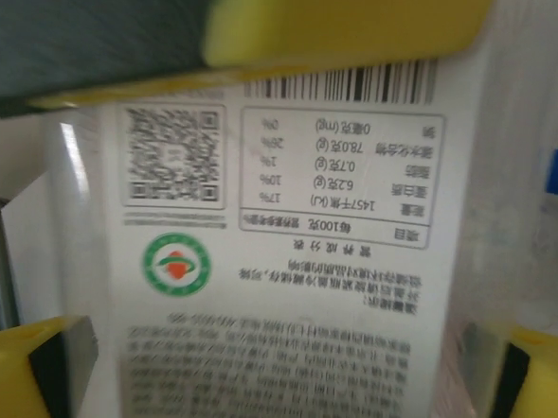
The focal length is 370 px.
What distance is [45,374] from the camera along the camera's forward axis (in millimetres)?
76

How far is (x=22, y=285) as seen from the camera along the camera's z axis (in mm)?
434

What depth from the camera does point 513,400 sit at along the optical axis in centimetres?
7.6

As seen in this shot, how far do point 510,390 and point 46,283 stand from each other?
0.468 m

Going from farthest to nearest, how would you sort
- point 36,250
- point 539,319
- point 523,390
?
point 36,250 → point 539,319 → point 523,390

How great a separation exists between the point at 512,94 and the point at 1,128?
627 millimetres

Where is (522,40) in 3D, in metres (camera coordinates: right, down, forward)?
(0.220, -0.153, 0.334)

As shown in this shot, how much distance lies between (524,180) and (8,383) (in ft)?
1.045

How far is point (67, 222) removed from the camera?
45.9 centimetres

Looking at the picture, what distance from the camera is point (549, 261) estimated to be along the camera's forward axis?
251mm

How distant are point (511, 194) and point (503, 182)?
1.0 centimetres

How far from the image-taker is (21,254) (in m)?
0.464

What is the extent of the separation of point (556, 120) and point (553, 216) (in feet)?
0.278

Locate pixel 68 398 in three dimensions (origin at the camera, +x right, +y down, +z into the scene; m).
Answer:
(-0.048, 0.044, 0.084)

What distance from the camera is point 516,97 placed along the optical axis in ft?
1.011

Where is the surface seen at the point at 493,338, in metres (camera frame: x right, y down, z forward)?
(0.047, 0.029, 0.083)

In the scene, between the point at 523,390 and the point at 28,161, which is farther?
the point at 28,161

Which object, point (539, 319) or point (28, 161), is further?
point (28, 161)

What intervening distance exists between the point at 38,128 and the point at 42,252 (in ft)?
0.677

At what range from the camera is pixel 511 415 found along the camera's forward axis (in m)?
0.077

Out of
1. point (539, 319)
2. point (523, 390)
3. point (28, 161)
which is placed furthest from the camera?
point (28, 161)

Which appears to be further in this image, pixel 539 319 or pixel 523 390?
pixel 539 319

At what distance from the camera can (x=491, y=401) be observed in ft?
0.273
